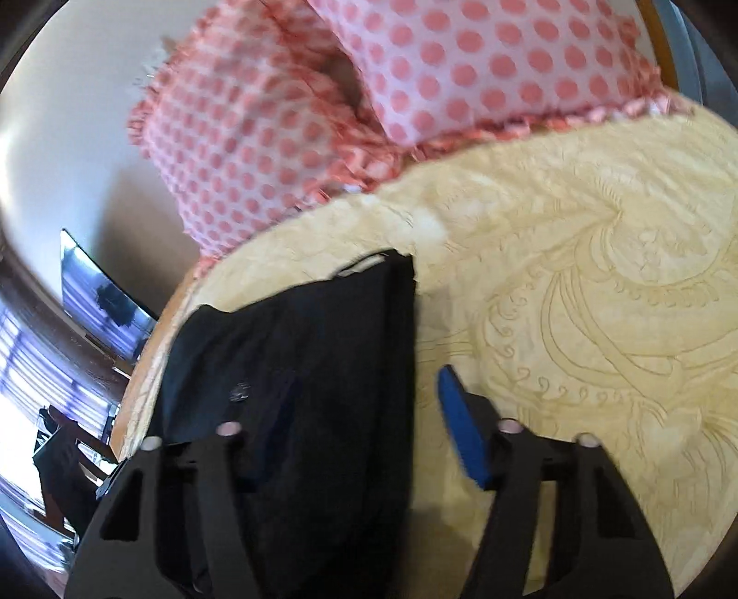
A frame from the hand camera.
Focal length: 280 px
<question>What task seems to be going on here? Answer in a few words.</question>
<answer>Handling black cloth on a bed</answer>
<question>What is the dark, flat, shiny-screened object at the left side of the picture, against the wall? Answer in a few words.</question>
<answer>A flat screen, likely a TV</answer>
<question>What distance separates the point at x=151, y=352 from the bedspread at x=600, y=300? No need to be exact.</question>
<answer>roughly 68 centimetres</answer>
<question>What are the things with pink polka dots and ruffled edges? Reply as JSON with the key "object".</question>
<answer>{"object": "pillows"}</answer>
<question>How far is the bedspread at x=600, y=300 from me, looking through this camera? No need to be exact.</question>
<answer>Its depth is about 10 centimetres.</answer>
